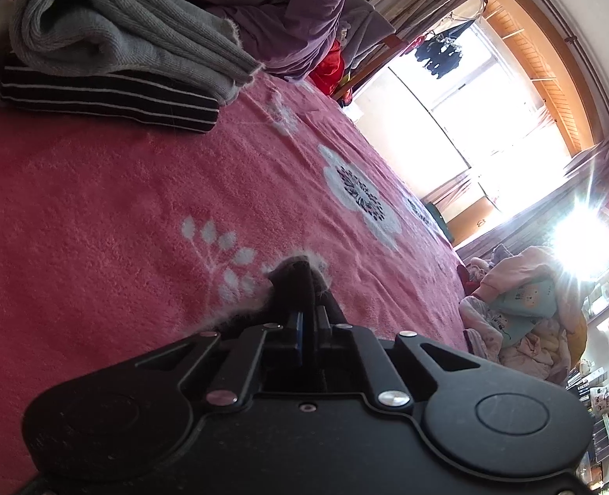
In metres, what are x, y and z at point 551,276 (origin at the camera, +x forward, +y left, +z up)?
(0.531, -0.614, -0.072)

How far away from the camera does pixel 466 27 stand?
1.844 metres

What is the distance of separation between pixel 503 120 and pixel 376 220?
348.8cm

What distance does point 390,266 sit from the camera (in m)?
0.387

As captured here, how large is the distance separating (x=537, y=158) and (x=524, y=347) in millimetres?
3353

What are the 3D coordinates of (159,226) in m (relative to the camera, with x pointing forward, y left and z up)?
(0.158, 0.086, 0.012)

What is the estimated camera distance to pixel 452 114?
9.470ft

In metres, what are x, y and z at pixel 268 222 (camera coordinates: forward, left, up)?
(0.239, 0.030, 0.020)

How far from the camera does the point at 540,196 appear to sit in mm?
1743

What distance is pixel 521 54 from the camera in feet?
6.601

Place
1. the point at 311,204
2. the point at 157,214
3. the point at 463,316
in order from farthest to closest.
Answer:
the point at 463,316, the point at 311,204, the point at 157,214

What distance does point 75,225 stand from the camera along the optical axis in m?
0.115

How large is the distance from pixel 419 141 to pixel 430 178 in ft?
1.557

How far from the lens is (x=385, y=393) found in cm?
6.1

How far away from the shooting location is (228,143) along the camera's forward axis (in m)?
0.260

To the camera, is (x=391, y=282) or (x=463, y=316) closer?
(x=391, y=282)

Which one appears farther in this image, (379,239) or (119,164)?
(379,239)

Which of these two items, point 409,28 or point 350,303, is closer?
point 350,303

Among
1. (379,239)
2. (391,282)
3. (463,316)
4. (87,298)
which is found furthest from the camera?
(463,316)

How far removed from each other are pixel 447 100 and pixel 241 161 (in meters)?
3.533

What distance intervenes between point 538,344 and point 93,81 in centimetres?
85.3

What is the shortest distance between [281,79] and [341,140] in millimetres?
195

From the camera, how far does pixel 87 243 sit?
0.117 meters
